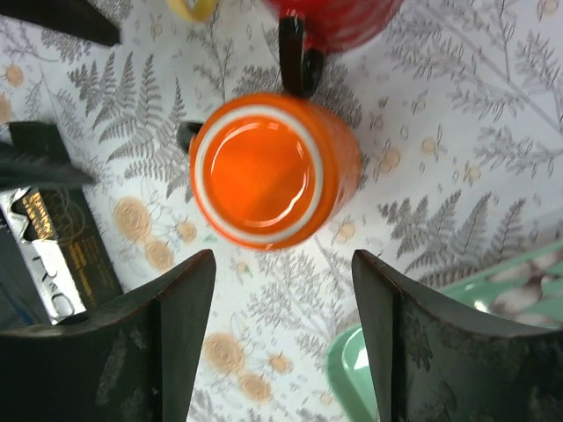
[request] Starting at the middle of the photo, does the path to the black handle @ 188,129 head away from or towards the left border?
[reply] towards
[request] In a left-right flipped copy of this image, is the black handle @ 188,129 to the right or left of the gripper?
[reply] right
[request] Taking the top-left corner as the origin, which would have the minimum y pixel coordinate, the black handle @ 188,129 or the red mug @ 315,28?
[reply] the red mug
